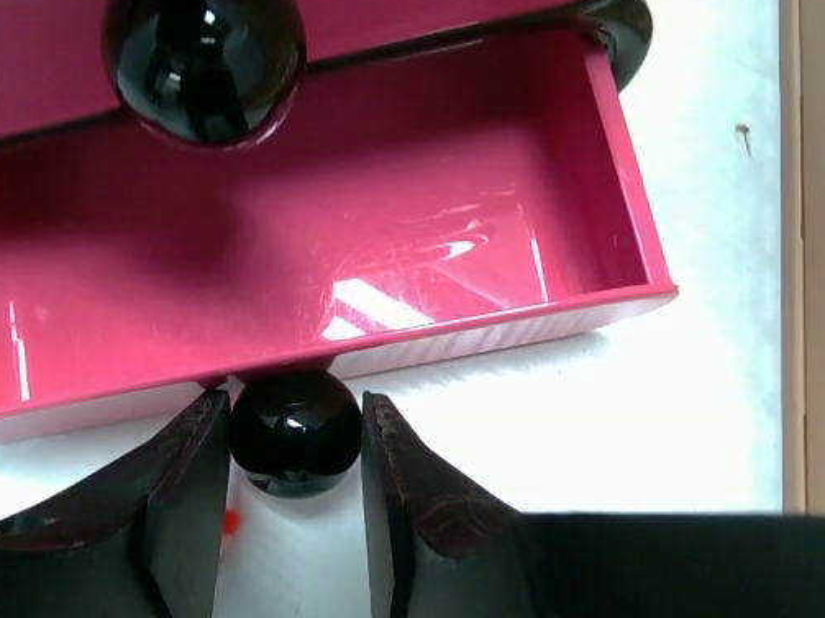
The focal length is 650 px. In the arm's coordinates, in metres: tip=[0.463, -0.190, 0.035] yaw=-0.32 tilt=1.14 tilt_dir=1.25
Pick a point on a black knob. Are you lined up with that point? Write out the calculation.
Black knob: pixel (292, 420)
Going straight down, the gripper lands at: (295, 408)
Offset right in the picture ≈ 0.001 m
Offset up in the picture ≈ -0.006 m
Picture right, in the arm's axes = (cos(yaw), sin(yaw)) = (cos(-0.32), sin(-0.32)) = (0.949, -0.315)
Picture up, in the arm's axes = (-sin(yaw), cos(yaw)) = (0.315, 0.949)
Move = offset right × picture right + offset up × picture up = 0.001 × (0.949, -0.315) + (-0.006) × (0.315, 0.949) = (-0.001, -0.006) m
Goal = tip + move = (0.463, -0.190) + (-0.001, -0.006) = (0.462, -0.196) m
Distance to move = √((-0.001)² + (-0.006)²) = 0.006 m
Lined up (within 0.02 m)? 0.006 < 0.02, so yes
